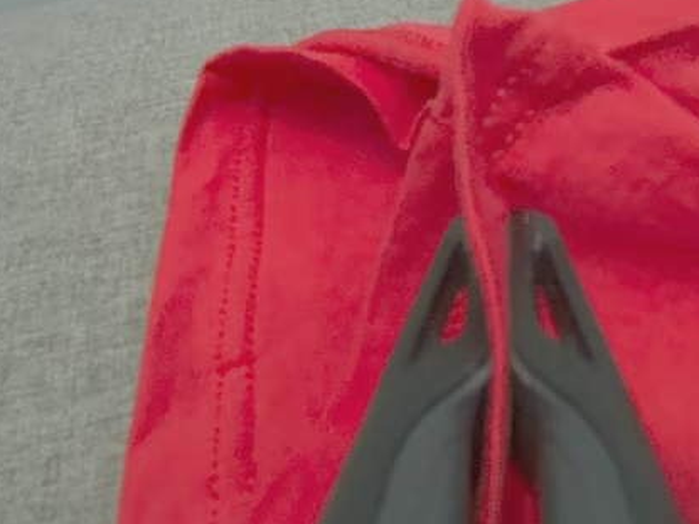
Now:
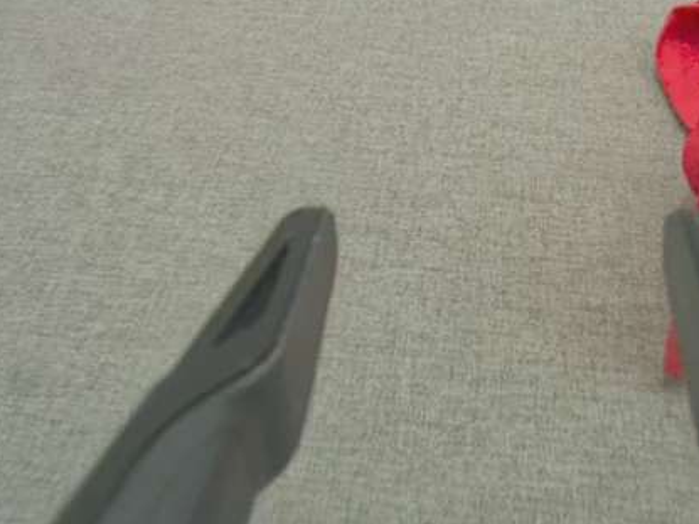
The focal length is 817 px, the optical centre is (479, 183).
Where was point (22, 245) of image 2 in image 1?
out of view
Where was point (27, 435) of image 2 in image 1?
out of view
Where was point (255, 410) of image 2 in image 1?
on the gripper
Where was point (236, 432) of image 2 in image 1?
on the gripper
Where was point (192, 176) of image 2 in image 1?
out of view
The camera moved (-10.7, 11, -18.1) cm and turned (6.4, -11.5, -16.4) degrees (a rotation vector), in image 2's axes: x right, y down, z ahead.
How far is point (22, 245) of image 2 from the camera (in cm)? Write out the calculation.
In image 1: out of view, so can't triangulate
Depth ≈ 21.5 cm
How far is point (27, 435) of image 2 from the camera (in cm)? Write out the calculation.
In image 1: out of view, so can't triangulate
Depth ≈ 17.5 cm
